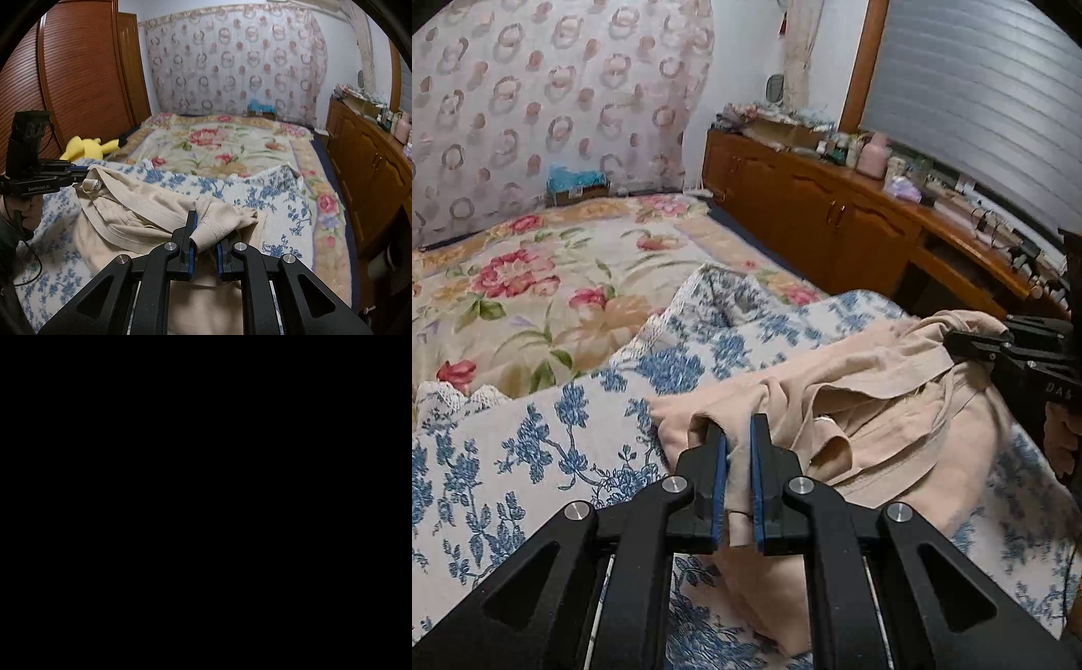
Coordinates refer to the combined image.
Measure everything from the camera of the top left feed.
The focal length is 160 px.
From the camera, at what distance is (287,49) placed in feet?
3.745

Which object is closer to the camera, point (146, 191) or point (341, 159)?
point (146, 191)

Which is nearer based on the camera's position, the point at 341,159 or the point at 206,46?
the point at 341,159

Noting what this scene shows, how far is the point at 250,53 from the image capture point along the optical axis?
1340 mm

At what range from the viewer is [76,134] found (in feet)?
2.586

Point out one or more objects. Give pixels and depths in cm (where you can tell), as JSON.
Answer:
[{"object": "white label", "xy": [96, 184], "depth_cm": 20.8}, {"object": "yellow plush toy", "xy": [87, 148], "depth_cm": 66.1}, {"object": "rose-patterned blanket", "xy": [219, 147], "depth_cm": 93.4}, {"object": "wooden wardrobe", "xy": [77, 78]}]

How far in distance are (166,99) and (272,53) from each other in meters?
1.472

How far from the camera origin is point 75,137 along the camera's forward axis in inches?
25.12

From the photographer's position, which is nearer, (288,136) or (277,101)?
(288,136)

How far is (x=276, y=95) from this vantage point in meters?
1.529

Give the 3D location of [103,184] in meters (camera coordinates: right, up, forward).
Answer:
(-0.166, -0.015, 0.221)

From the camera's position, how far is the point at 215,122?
123.4 cm

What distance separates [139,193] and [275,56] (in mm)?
1879

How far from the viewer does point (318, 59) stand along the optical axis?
1.055 metres

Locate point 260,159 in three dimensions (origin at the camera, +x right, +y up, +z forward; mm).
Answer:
(288, 85, 811)

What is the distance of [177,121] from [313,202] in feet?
3.873

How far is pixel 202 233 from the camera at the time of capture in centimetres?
8.4

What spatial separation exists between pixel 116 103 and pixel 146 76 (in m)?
1.003
